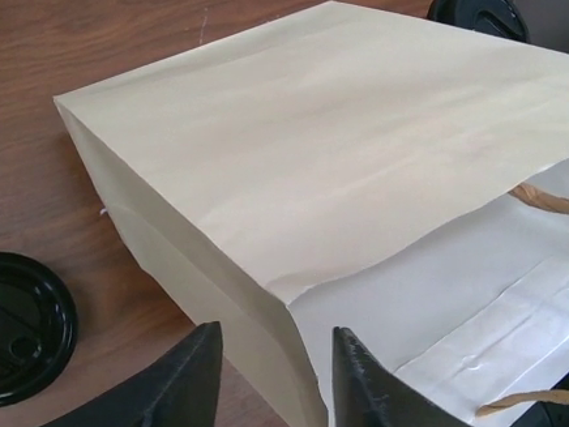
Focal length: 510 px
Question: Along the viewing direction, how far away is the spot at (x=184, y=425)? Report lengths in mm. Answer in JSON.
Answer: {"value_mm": 100}

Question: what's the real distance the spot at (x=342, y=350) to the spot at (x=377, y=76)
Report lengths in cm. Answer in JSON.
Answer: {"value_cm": 18.3}

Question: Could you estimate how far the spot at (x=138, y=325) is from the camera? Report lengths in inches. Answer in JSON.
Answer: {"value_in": 14.3}

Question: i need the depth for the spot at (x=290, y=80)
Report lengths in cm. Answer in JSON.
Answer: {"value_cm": 27.3}

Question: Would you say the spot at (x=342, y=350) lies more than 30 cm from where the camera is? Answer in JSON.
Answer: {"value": false}

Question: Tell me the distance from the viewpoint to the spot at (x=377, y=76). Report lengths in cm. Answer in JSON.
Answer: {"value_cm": 26.8}

